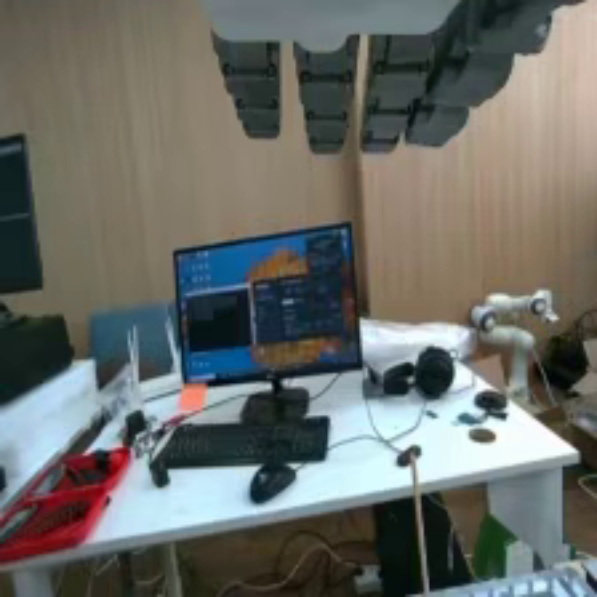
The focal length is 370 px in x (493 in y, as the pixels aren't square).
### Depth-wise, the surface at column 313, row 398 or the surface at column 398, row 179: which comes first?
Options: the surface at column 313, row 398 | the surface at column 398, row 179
the surface at column 313, row 398

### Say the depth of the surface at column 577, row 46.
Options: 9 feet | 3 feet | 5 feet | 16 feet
9 feet

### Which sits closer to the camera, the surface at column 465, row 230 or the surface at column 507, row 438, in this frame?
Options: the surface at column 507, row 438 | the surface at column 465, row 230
the surface at column 507, row 438

